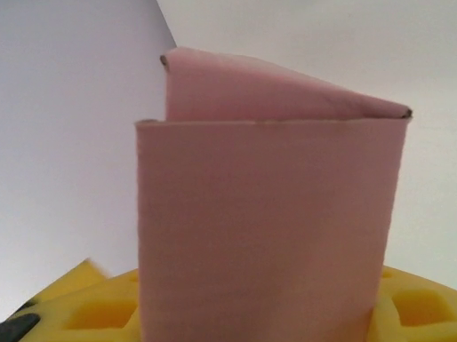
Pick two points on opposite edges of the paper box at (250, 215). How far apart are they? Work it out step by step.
Real span: about 4.4 cm
Edge pixels: (138, 194), (386, 242)
Span in the image = sqrt((386 - 138)^2 + (242 - 194)^2) = 253 px
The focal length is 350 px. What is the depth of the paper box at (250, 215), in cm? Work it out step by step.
Distance = focal length * real span / span in the image = 350 * 4.4 / 253 = 6.1 cm
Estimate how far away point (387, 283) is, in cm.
7.5
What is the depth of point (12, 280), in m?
0.693
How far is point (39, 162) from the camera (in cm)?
69.9
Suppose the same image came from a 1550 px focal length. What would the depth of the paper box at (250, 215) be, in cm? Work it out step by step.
Distance = focal length * real span / span in the image = 1550 * 4.4 / 253 = 27.0 cm
